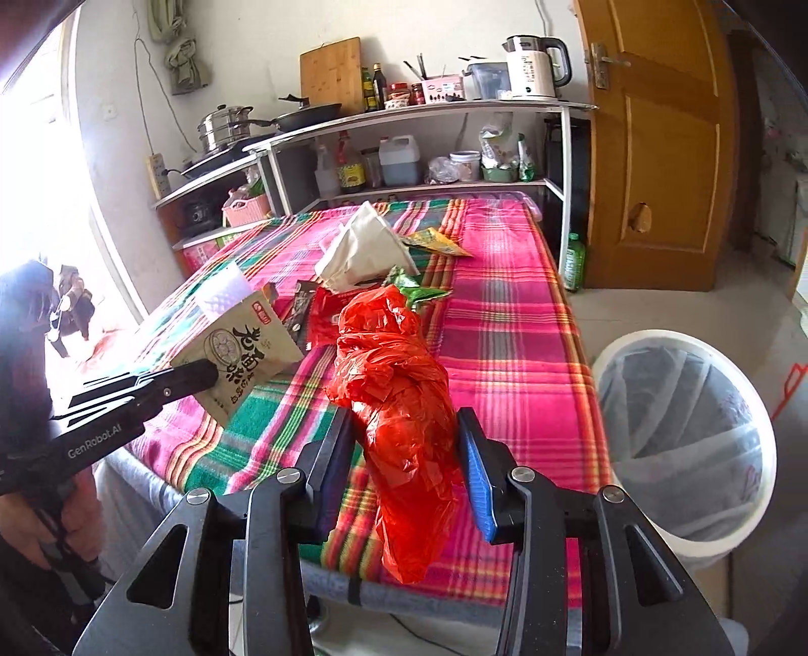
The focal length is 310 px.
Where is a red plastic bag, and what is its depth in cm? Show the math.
Location: (388, 377)
Edge pixels: (362, 446), (455, 415)
Span in pixels = √((455 - 362)² + (446 - 415)²) = 98 px
Physical span ≈ 3.5 cm
Distance from the camera = focal length · physical span / span in pixels = 310 · 3.5 / 98 = 11.1 cm
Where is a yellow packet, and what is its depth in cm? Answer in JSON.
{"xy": [248, 342], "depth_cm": 18.9}
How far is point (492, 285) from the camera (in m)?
0.289
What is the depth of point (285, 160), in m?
1.000
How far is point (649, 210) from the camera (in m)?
0.827
